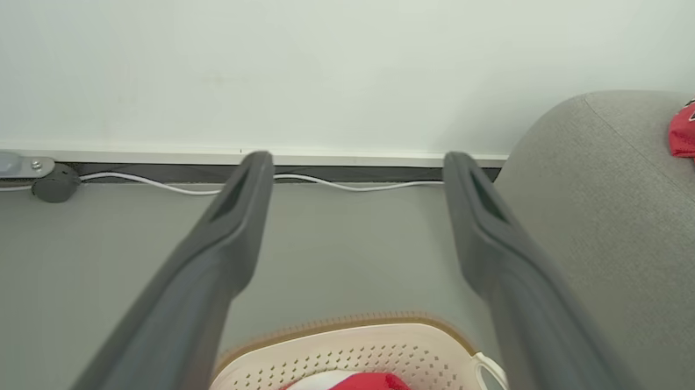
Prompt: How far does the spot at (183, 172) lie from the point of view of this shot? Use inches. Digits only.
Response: 25.8

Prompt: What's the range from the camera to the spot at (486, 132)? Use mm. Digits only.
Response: 770

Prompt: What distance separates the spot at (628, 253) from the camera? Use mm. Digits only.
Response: 450

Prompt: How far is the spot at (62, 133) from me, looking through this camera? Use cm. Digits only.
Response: 56.9

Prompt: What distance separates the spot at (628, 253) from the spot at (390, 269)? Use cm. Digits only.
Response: 30.6

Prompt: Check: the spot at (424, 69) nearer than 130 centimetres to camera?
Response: yes

